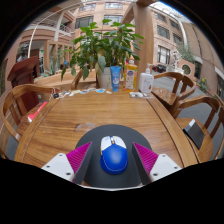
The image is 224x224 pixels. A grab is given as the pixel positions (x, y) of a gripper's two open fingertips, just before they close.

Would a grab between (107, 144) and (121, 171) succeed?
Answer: No

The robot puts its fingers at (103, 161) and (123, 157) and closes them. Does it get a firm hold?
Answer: No

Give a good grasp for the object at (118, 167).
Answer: [[95, 155], [129, 151]]

